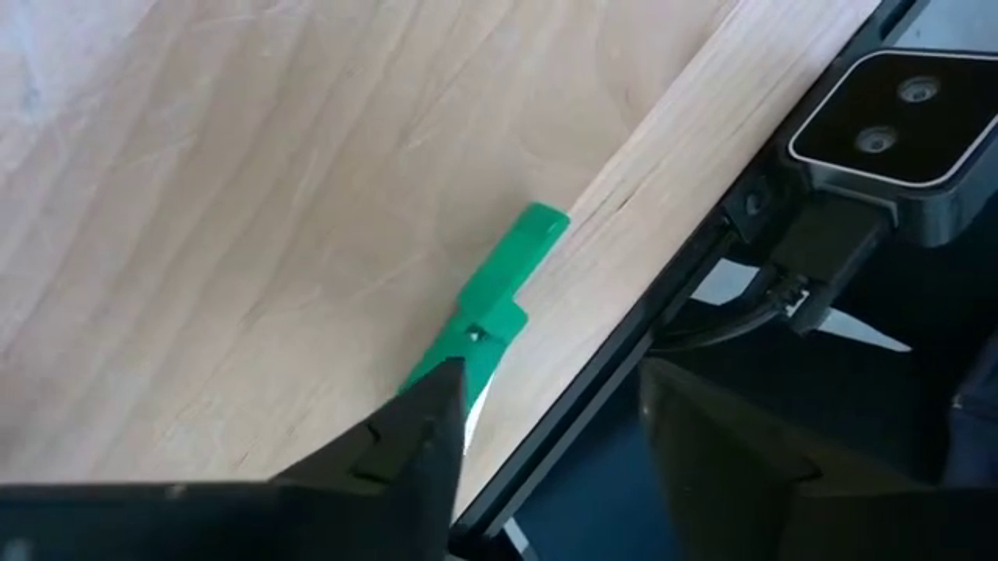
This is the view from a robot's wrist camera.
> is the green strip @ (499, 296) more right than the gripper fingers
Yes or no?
no
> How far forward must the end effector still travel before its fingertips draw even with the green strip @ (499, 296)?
18 millimeters
